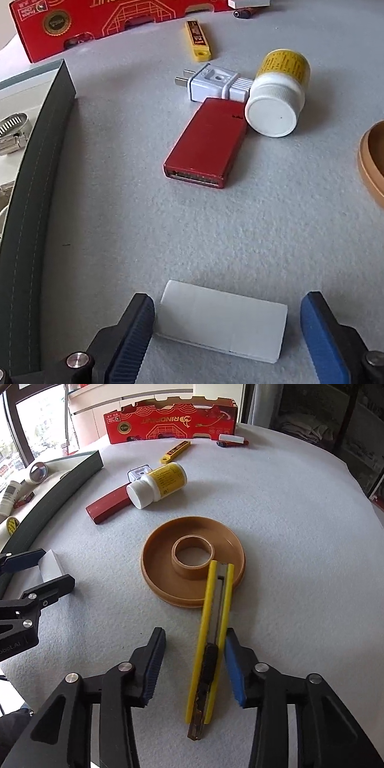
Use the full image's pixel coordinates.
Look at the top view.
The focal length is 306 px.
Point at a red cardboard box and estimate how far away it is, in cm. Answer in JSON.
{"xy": [134, 0], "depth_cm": 27.4}
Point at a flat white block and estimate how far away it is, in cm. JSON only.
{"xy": [221, 328], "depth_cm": 11.0}
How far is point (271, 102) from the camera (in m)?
0.157
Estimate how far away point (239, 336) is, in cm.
10.8
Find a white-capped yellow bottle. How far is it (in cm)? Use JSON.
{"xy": [278, 95], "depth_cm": 15.6}
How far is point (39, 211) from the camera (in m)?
0.138
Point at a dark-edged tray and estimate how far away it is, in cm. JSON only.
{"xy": [30, 192], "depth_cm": 13.0}
